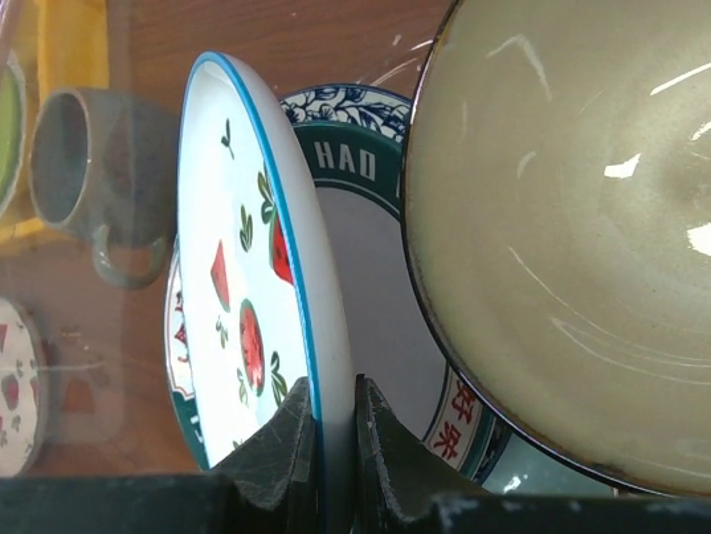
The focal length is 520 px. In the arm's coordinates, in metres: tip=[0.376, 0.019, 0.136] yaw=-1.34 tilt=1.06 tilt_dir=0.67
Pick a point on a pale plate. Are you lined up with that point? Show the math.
Pale plate: at (266, 325)
Going straight down, the gripper lands at: (446, 376)
Offset right in the image ~ -0.054 m
Offset up in the image ~ 0.020 m
Image right, in the arm's axes = (cos(yaw), sin(yaw)) = (cos(-1.34), sin(-1.34)) = (0.229, -0.973)
Image up, in the arm's axes = (-sin(yaw), cos(yaw)) = (0.973, 0.229)
Move = offset right * image right + offset up * image up = -0.054 * (0.229, -0.973) + 0.020 * (0.973, 0.229) = (0.007, 0.057) m
New position = tip + move = (0.376, 0.019) + (0.007, 0.057) = (0.383, 0.076) m
Distance to move = sqrt(0.007**2 + 0.057**2) = 0.057 m
Lined up (within 0.02 m)? 0.057 >= 0.02, so no
